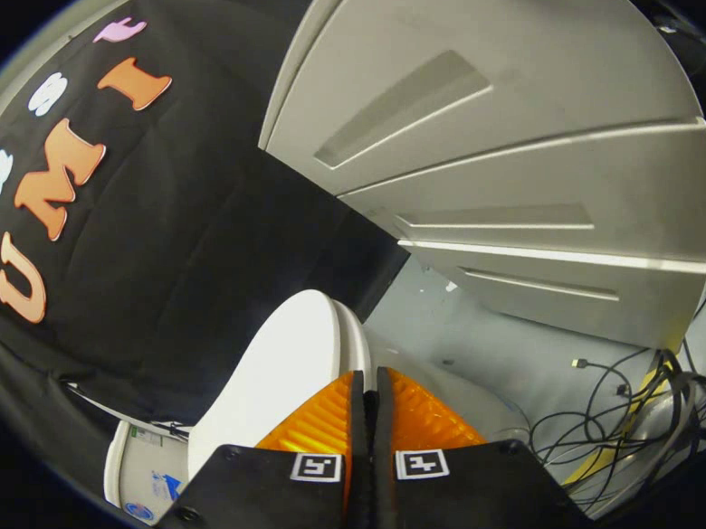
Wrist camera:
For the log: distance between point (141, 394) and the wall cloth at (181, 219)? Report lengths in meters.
~1.122 meters

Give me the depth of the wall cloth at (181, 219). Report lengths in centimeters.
~90.8 centimeters

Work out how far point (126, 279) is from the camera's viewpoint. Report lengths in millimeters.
~893 millimeters

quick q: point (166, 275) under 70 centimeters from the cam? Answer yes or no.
no

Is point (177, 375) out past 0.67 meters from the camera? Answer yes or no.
yes

